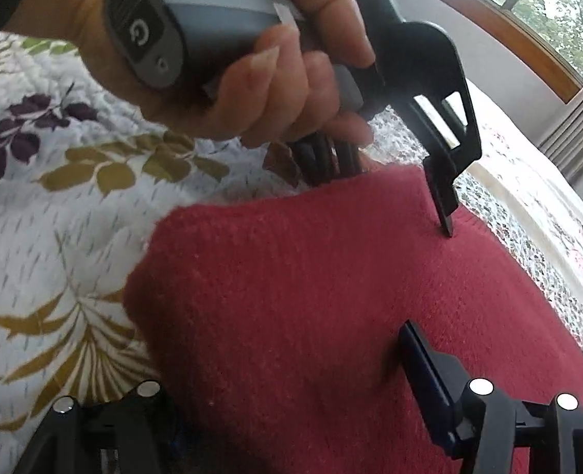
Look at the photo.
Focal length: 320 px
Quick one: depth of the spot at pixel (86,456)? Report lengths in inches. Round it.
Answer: Somewhere near 2 in.
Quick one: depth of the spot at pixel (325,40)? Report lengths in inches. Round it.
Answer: Somewhere near 4 in.
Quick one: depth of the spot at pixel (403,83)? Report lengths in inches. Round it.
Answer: Somewhere near 6 in.
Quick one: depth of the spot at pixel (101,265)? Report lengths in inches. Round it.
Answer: Somewhere near 4 in.
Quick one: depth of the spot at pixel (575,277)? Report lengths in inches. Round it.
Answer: Somewhere near 14 in.
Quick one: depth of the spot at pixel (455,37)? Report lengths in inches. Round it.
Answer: Somewhere near 51 in.
